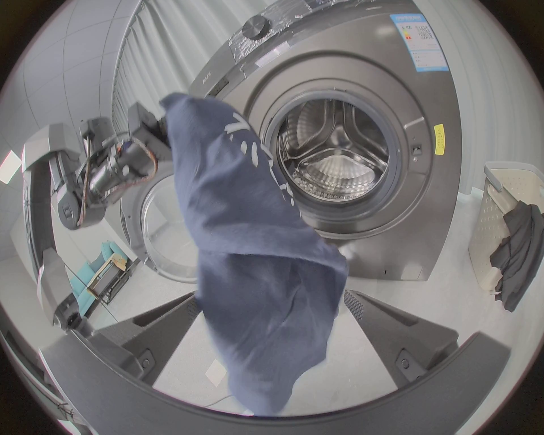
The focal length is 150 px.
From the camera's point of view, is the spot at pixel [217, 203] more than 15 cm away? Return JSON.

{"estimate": false}

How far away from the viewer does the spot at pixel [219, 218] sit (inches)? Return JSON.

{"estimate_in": 4.1}

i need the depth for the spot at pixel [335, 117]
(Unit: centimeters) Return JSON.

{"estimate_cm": 44.6}

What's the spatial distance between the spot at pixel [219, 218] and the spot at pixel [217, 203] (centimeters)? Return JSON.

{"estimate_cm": 1.1}

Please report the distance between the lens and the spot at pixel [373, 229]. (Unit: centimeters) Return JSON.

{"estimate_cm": 34.3}

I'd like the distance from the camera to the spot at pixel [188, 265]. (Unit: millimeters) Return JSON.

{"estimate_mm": 432}

